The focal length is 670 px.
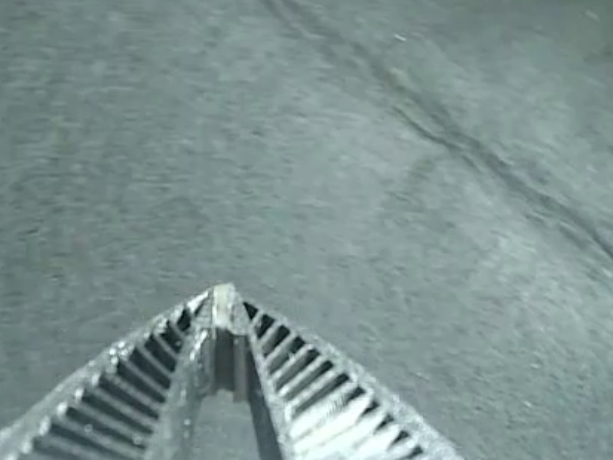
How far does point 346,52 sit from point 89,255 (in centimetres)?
9.4

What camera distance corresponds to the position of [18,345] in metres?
0.159

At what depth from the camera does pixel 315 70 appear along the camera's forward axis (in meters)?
0.196

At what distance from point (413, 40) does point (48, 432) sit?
0.517ft

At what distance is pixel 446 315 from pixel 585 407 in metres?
0.042

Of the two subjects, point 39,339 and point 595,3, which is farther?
point 595,3

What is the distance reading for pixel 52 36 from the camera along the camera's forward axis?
0.626 ft

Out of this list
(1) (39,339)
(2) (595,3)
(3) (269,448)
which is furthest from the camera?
(2) (595,3)

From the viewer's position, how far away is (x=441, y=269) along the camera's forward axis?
18.2 centimetres

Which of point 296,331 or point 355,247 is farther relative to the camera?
point 355,247

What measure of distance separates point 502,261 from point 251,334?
9.3 centimetres

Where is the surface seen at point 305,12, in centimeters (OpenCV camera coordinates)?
(0.0, -6.6, 20.2)

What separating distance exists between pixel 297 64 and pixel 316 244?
5.5 cm

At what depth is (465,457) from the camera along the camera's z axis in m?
0.168

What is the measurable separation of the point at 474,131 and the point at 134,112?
0.098 m

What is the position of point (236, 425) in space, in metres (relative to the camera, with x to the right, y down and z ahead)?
(-0.016, 0.046, 0.160)

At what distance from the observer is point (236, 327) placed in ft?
0.398

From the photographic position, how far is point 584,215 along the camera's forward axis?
194mm

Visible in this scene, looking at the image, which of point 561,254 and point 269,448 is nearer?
point 269,448

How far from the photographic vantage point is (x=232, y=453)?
0.520ft

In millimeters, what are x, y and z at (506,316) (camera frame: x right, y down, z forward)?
(53, 23, 181)

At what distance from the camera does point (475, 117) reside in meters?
0.199

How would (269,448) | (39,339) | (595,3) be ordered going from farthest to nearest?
(595,3) > (39,339) > (269,448)
